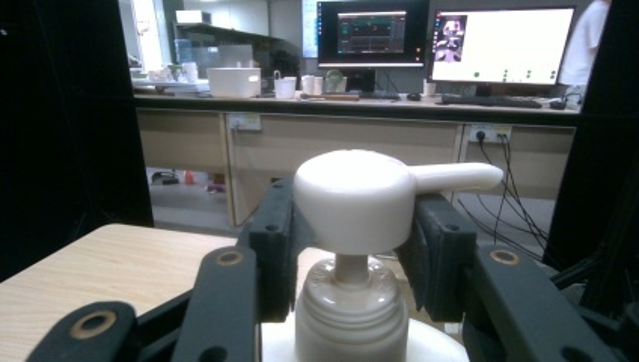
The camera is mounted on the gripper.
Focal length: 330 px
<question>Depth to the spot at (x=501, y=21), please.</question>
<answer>It's roughly 152.9 cm from the lens.</answer>
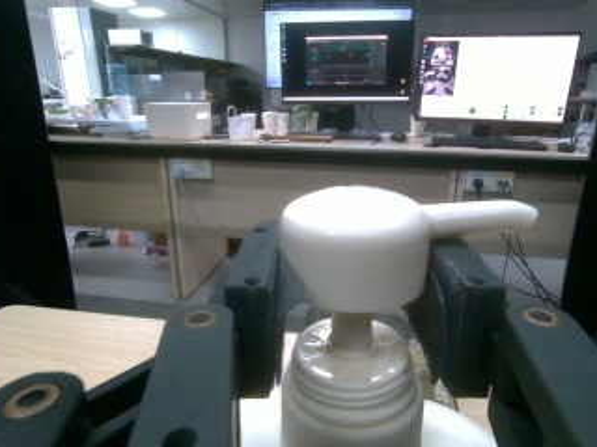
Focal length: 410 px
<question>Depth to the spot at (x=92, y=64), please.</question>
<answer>It's roughly 483.4 cm from the lens.</answer>
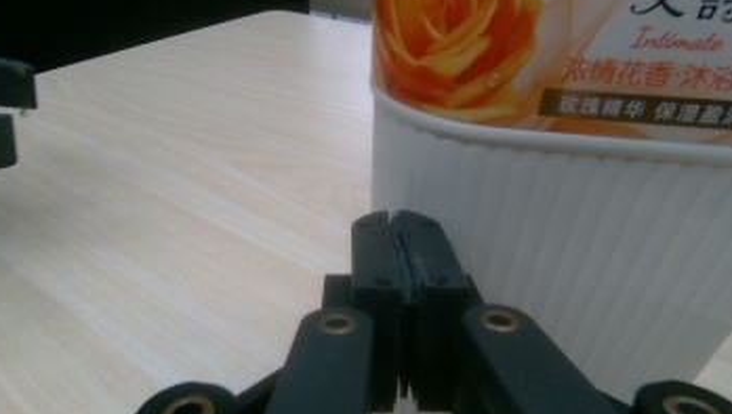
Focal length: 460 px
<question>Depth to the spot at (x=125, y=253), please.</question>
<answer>It's roughly 23.3 cm from the lens.</answer>
